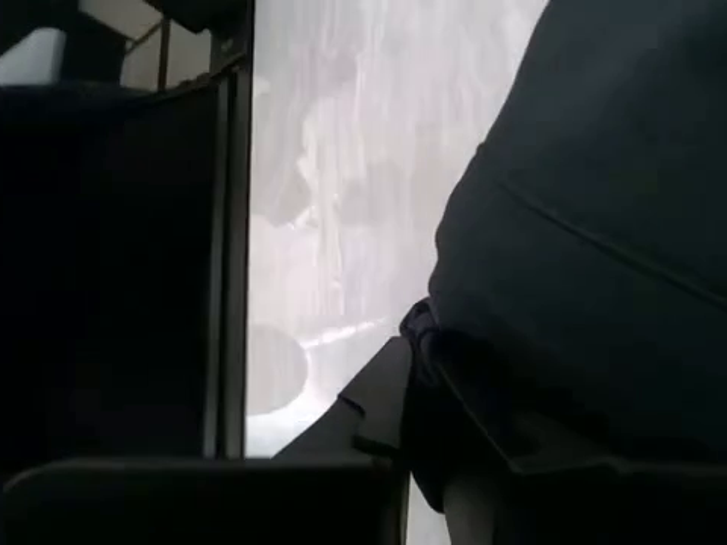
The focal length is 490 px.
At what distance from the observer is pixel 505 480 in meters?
0.056

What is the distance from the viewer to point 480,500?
0.063 m

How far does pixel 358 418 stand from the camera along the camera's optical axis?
2.66 inches

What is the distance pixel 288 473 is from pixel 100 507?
0.045 feet

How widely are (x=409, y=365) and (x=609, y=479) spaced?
0.053 metres

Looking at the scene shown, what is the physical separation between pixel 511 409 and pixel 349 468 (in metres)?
0.042

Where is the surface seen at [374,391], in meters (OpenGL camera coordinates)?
(0.002, -0.019, -0.077)

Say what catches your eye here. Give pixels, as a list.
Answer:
- garment [670,227]

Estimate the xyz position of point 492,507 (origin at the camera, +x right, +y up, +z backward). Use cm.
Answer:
(1.6, -2.9, -5.9)

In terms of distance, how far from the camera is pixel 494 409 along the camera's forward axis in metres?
0.070

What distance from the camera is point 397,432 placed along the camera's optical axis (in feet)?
0.212

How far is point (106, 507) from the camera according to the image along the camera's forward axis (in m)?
0.035

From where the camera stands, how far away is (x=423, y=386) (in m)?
0.088

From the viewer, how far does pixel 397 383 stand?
79mm
